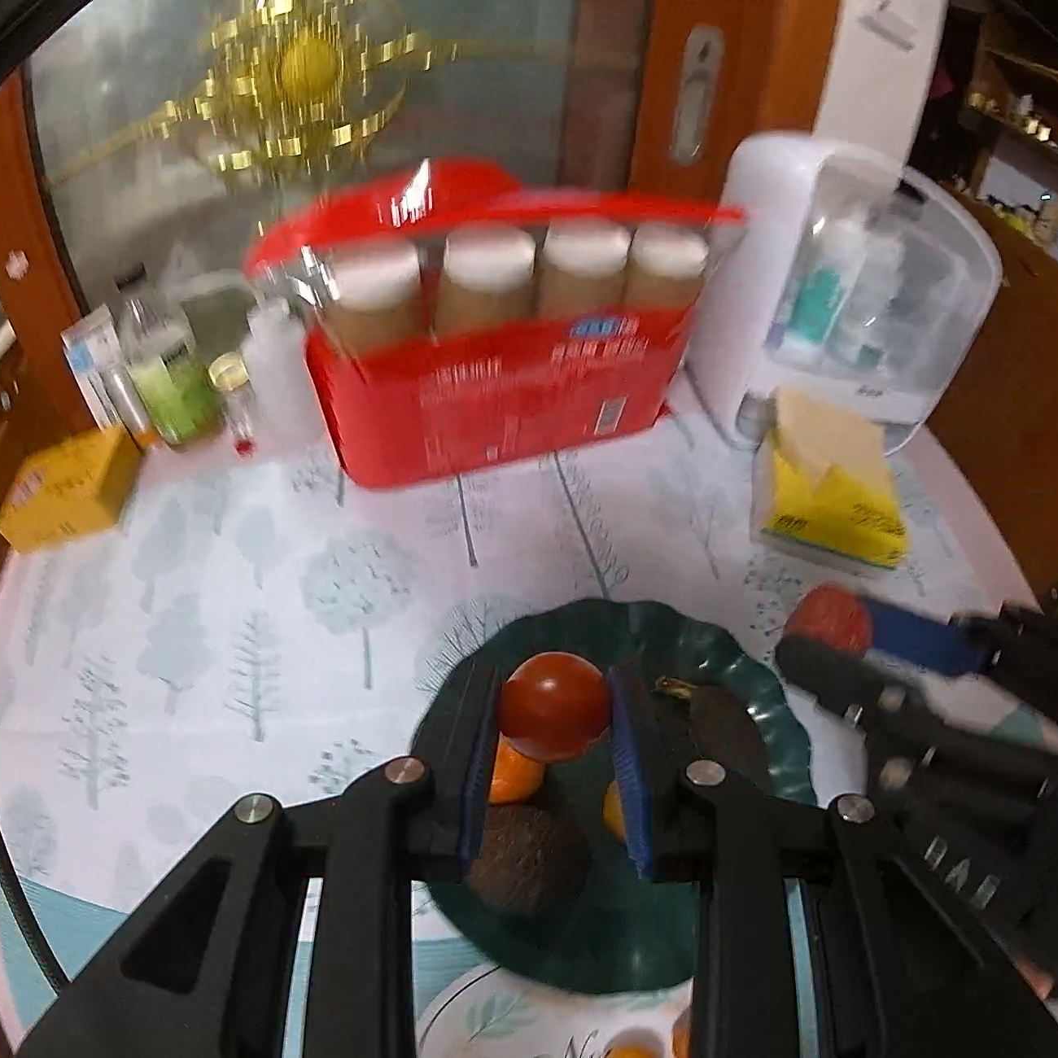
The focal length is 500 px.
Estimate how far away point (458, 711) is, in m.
0.10
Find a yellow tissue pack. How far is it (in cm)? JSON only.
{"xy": [822, 479], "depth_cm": 34.0}
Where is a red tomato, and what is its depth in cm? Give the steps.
Position in the image: (555, 703)
Edges: (513, 747), (594, 666)
Size in the image = √((594 − 513)² + (747 − 666)²) = 115 px
True size ≈ 2.7 cm
Depth = focal length × true size ÷ size in the image = 500 × 2.7 ÷ 115 = 11.7 cm
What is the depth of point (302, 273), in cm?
22.1
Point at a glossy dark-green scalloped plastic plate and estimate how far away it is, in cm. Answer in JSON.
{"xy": [627, 934], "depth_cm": 21.7}
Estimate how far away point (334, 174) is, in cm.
33.0
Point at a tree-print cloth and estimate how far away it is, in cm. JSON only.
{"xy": [265, 626], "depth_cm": 31.5}
